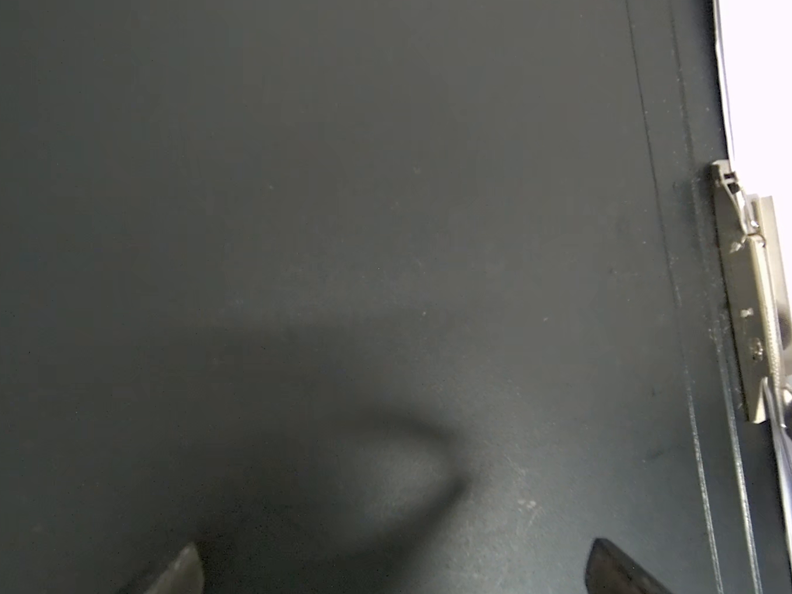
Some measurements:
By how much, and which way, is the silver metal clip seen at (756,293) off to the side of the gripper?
right by 13.8 cm

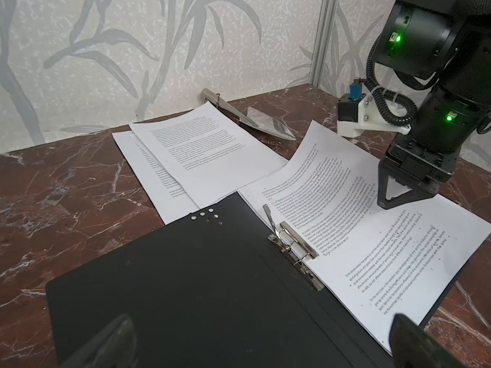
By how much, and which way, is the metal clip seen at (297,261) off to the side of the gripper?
right by 5.3 cm

